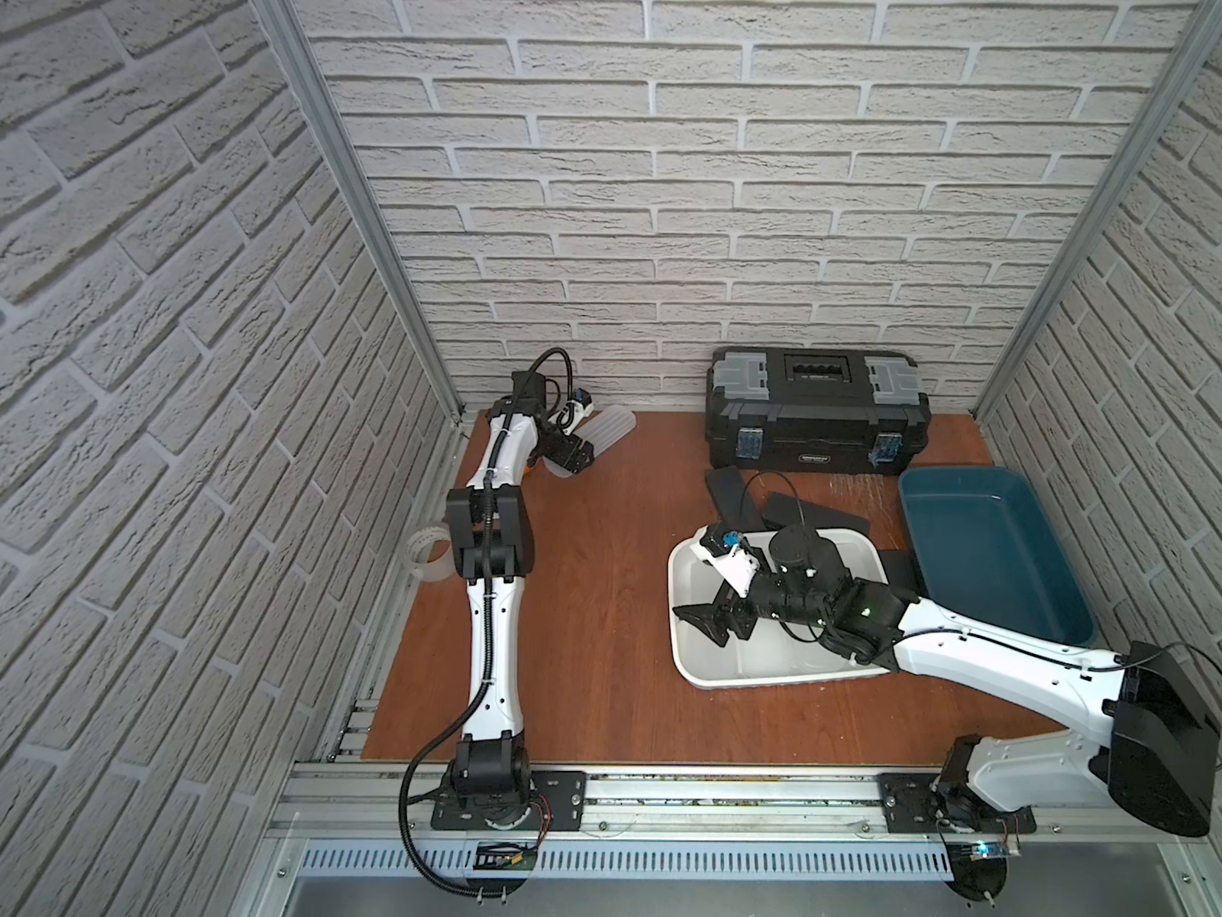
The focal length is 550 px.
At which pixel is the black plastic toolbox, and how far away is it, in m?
(770, 408), 0.998 m
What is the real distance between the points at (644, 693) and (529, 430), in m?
0.44
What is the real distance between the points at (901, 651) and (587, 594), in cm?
56.9
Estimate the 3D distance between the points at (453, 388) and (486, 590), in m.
0.66
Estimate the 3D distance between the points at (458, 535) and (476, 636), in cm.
12.9
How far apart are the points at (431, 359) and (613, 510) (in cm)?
49.3
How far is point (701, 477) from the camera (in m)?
1.11
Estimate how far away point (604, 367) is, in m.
1.20
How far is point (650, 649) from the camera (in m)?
0.89
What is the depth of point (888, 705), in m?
0.84
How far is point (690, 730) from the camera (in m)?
0.82
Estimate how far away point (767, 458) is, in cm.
107.0
